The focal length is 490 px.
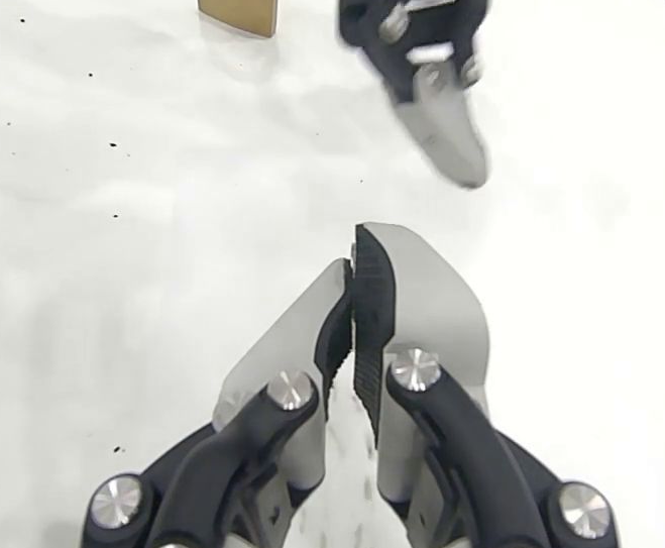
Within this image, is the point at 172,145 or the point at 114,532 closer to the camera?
the point at 114,532

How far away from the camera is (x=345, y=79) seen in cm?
25.9

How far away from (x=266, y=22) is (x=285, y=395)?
0.238 metres

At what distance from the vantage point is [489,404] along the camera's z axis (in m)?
0.192

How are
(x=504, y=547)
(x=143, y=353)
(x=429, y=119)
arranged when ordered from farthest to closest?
1. (x=143, y=353)
2. (x=429, y=119)
3. (x=504, y=547)

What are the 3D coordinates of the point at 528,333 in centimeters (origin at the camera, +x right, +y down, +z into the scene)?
(8.7, 2.6, 20.9)

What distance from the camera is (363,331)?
10.7 cm

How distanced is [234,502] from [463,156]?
0.457ft

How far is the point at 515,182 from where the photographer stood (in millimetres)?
247

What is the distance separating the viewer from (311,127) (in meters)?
0.240

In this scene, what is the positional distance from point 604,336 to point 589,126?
133 millimetres

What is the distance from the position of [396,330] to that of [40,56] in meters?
0.243

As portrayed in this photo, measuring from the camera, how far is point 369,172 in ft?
0.766

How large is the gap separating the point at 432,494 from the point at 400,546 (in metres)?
0.101

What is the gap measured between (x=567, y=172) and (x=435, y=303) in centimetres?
20.3

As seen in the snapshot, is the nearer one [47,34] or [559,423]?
[559,423]

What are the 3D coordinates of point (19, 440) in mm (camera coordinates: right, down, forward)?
(-107, 58, 163)

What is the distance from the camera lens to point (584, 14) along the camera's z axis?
0.329m

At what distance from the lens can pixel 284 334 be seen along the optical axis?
99mm

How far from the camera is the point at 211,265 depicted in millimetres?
200

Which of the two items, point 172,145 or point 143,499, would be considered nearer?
point 143,499

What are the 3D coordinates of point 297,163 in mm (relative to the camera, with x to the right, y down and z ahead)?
(-14, -53, 229)

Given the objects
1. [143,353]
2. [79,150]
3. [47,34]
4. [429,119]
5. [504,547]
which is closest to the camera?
[504,547]
